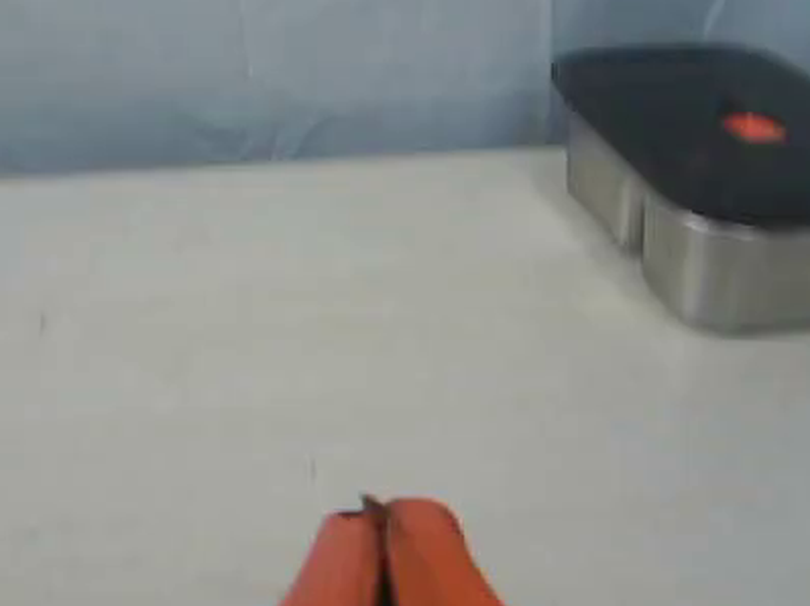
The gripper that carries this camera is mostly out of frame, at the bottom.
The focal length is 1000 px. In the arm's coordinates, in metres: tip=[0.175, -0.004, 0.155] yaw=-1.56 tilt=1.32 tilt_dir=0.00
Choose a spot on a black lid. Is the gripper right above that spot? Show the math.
Black lid: at (743, 177)
Going straight down, the gripper lands: below the image
Offset right in the image ≈ 0.187 m
Offset up in the image ≈ 0.367 m
Image right, in the arm's axes = (cos(yaw), sin(yaw)) = (cos(-1.56), sin(-1.56)) = (0.011, -1.000)
Image up, in the arm's axes = (-sin(yaw), cos(yaw)) = (1.000, 0.011)
Move = offset right × image right + offset up × image up = 0.187 × (0.011, -1.000) + 0.367 × (1.000, 0.011) = (0.369, -0.183) m
New position = tip + move = (0.175, -0.004) + (0.369, -0.183) = (0.544, -0.187) m
Distance to move = √(0.369² + (-0.183)²) = 0.412 m
Lined up (within 0.02 m)? 0.412 ≥ 0.02, so no
